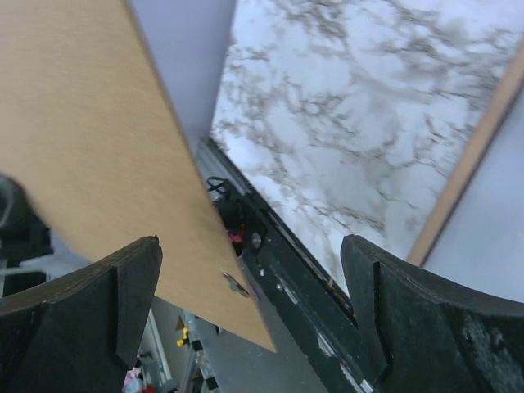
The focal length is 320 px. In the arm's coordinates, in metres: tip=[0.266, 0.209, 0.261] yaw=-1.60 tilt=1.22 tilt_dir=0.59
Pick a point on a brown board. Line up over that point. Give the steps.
Brown board: at (93, 146)
Where the gripper would land: (494, 218)
Offset right in the image ≈ -0.067 m
Offset up in the image ≈ 0.049 m
Image right, in the arm's axes = (cos(yaw), sin(yaw)) = (cos(-1.60), sin(-1.60)) = (-0.029, -1.000)
Image up, in the arm's axes = (-sin(yaw), cos(yaw)) = (1.000, -0.029)
Move = offset right × image right + offset up × image up = -0.067 × (-0.029, -1.000) + 0.049 × (1.000, -0.029) = (0.051, 0.066) m
Goal = tip + move = (0.266, 0.209) + (0.051, 0.066) = (0.317, 0.275) m
Distance to move = √(0.051² + 0.066²) = 0.083 m
Lined up already (within 0.02 m)? 0.083 ≥ 0.02, so no
